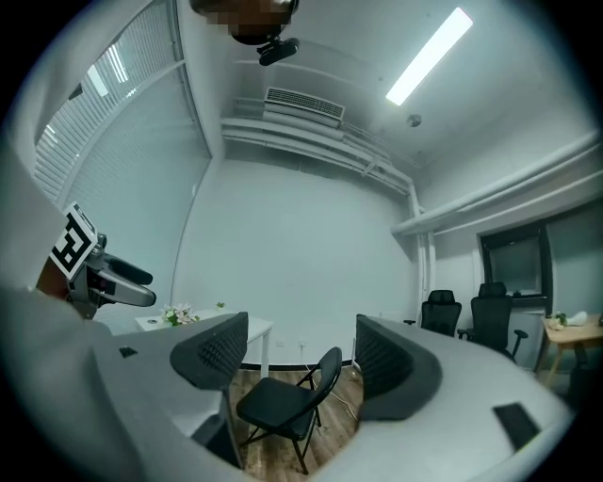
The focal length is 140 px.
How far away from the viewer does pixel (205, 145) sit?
118 cm.
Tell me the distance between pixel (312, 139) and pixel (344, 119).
Roughly 70 cm in a straight line.
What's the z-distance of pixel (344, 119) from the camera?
Roughly 155 cm from the viewpoint.
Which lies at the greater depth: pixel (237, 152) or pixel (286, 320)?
Probably pixel (237, 152).
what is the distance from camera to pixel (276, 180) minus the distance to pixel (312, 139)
33 cm farther.
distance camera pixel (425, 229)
174 cm.
